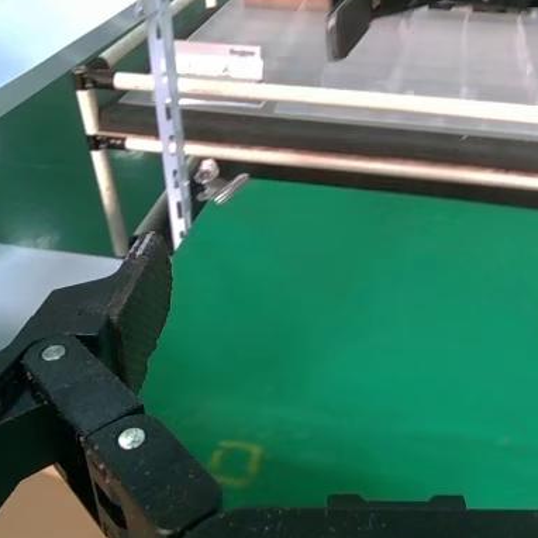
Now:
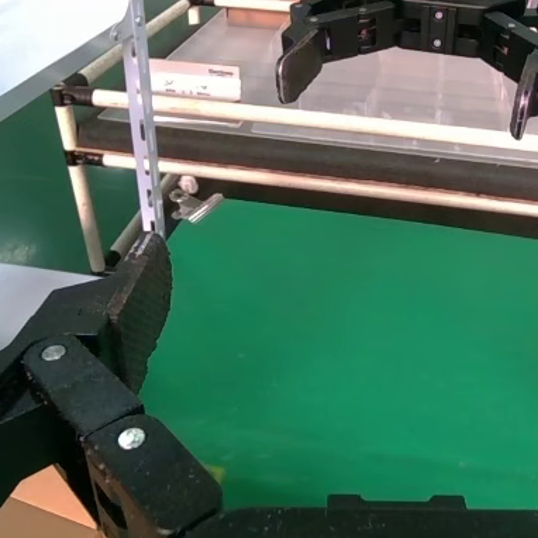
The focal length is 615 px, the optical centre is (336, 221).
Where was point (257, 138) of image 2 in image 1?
[279, 119]
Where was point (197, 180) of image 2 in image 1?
[219, 164]
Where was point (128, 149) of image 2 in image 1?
[152, 132]
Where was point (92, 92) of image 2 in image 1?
[113, 75]
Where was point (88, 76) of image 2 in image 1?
[108, 60]
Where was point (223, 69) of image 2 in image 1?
[244, 49]
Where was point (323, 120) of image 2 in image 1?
[347, 98]
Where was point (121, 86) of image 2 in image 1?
[144, 67]
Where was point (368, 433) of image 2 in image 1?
[405, 410]
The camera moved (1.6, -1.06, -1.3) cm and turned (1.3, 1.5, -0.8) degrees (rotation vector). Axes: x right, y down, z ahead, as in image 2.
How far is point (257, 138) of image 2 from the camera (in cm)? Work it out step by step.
In image 1: (279, 119)
Lens distortion: small
Without the rotation = (279, 119) rotated by (-1.3, -1.5, 0.8) degrees = (264, 132)
Shift in x = 264 - 257 = 7 px, too small to triangulate
Depth by eye ≈ 113.7 cm
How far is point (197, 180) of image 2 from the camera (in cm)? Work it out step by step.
In image 1: (219, 164)
Lens distortion: small
Without the rotation = (219, 164) rotated by (-1.3, -1.5, 0.8) degrees = (203, 176)
Shift in x = 203 - 197 = 6 px, too small to triangulate
Depth by eye ≈ 119.6 cm
